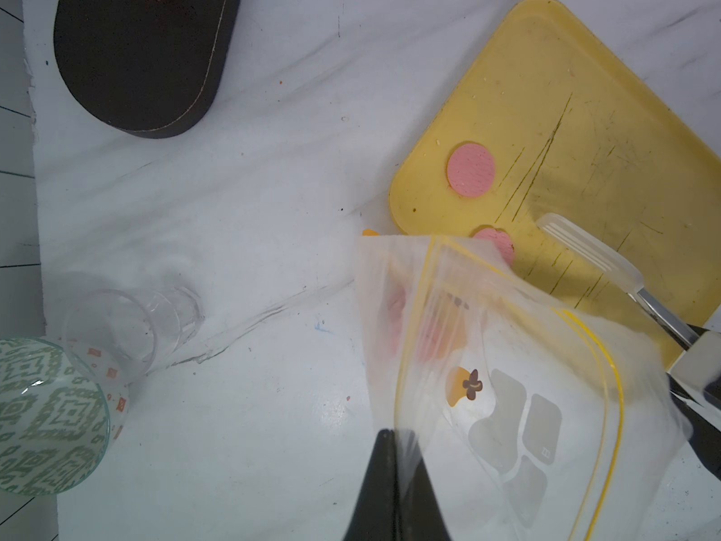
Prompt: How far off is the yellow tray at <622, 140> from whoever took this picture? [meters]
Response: about 0.250 m

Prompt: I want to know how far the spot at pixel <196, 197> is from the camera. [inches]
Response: about 10.9 in

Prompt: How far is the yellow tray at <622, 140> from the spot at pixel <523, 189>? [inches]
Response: about 3.8 in

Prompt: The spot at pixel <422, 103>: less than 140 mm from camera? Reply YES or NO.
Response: NO

